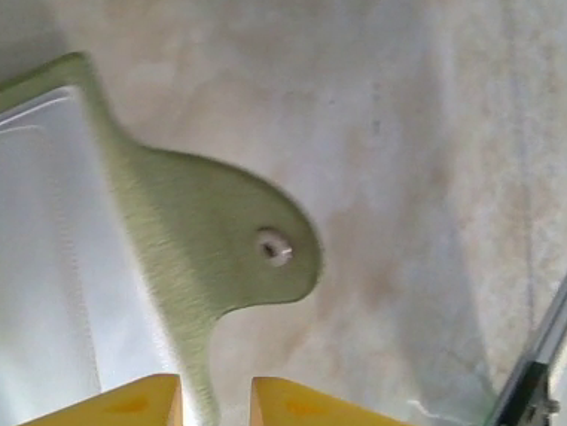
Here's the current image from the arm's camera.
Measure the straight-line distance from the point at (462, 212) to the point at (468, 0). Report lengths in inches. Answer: Approx. 4.2 in
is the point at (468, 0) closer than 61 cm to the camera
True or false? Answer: True
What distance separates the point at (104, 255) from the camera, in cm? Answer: Approx. 13.5 cm
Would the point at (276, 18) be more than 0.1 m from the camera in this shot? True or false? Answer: True
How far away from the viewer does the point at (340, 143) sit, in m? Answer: Approx. 0.214 m
